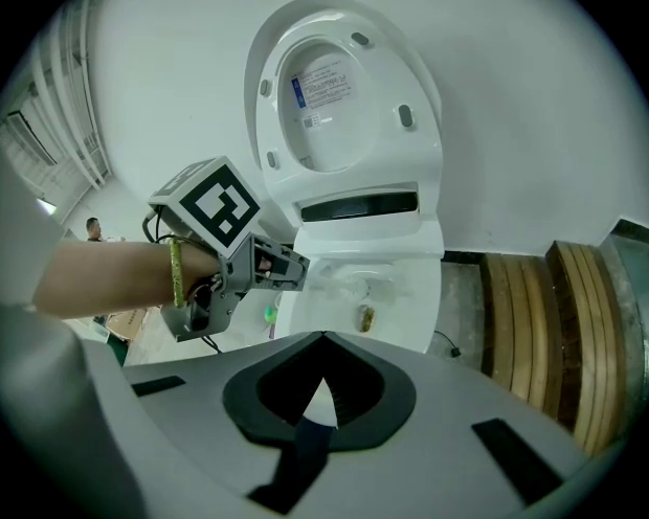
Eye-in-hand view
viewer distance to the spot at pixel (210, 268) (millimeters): 130
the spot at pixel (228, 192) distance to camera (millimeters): 113
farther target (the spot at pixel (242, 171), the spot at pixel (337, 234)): spot at pixel (242, 171)
